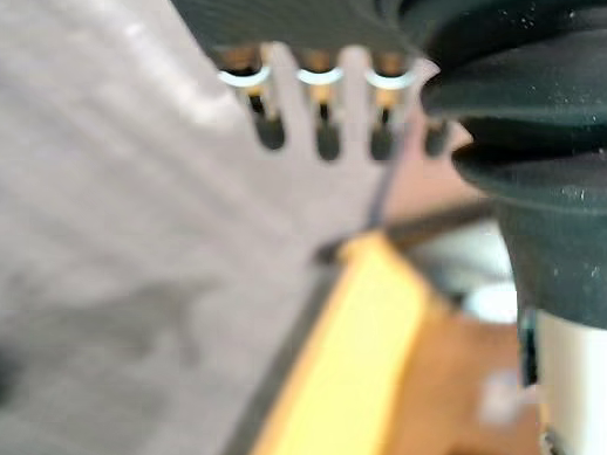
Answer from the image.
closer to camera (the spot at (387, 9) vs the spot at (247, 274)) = spot at (387, 9)
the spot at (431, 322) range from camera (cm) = 56.6
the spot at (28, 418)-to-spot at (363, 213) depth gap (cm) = 43.2
